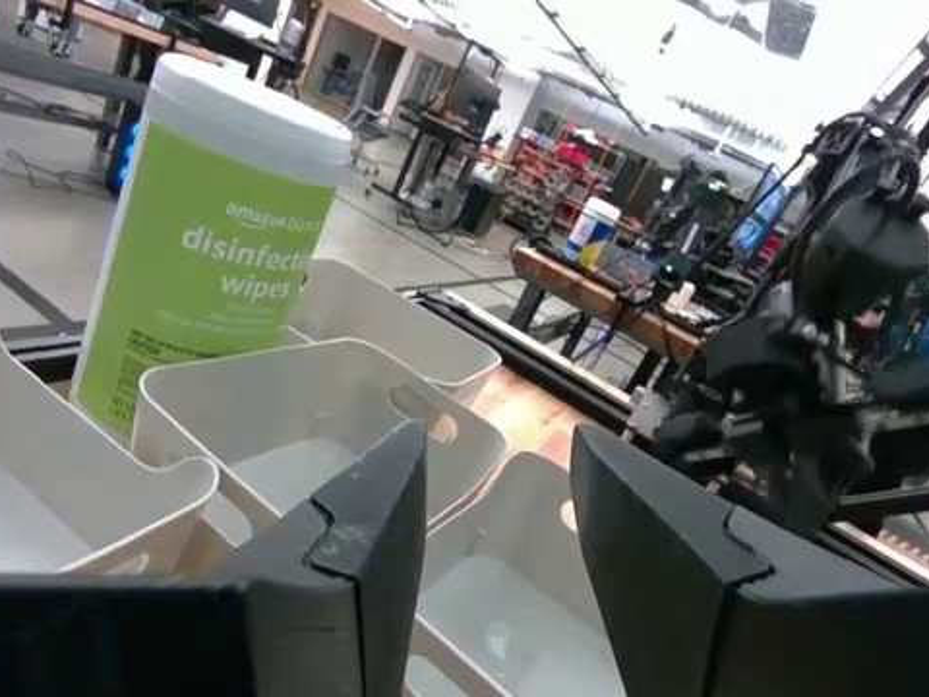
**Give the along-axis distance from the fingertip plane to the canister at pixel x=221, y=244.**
216 mm

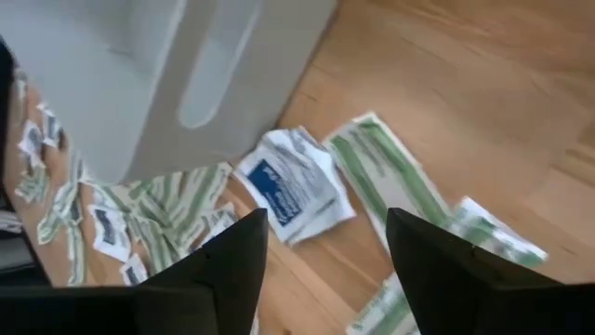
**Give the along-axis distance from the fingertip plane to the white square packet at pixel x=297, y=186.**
58 mm

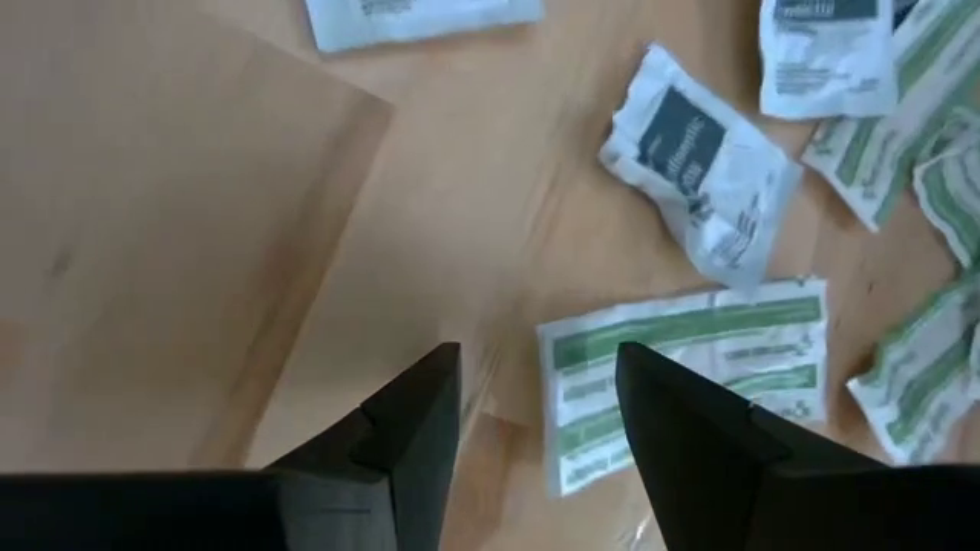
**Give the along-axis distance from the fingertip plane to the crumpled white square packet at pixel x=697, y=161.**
34 mm

